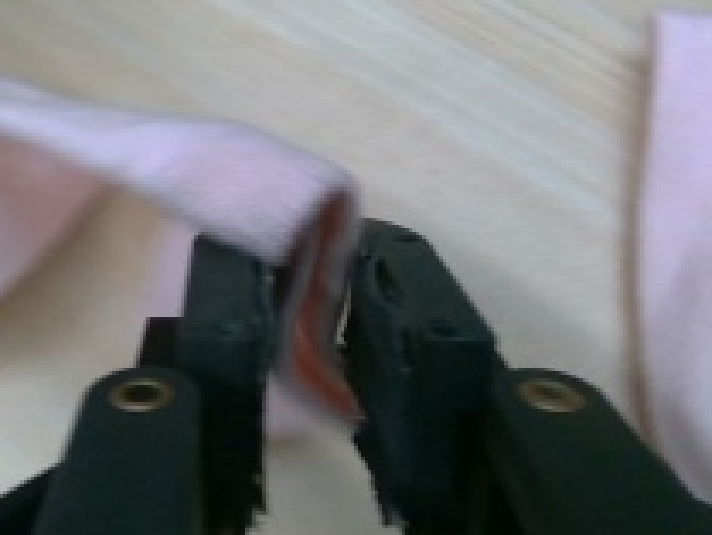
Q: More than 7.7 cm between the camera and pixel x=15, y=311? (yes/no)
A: yes
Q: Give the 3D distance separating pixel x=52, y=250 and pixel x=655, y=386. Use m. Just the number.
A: 0.132
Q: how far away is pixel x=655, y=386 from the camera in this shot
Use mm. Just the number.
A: 151
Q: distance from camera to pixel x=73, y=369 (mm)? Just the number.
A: 160
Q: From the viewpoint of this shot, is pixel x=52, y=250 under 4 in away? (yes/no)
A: no
